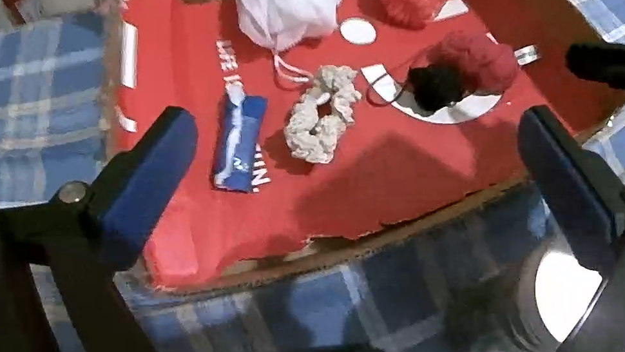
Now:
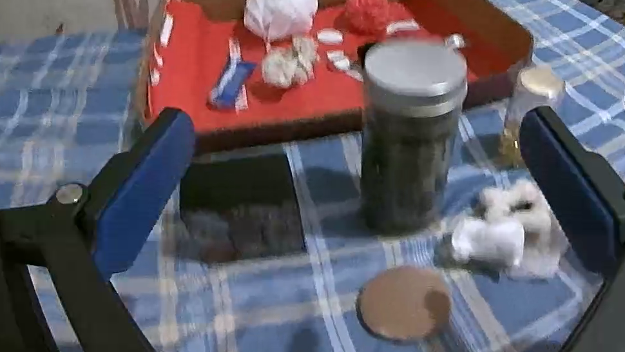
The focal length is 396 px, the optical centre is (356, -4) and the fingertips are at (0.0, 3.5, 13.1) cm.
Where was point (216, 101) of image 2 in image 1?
[225, 185]
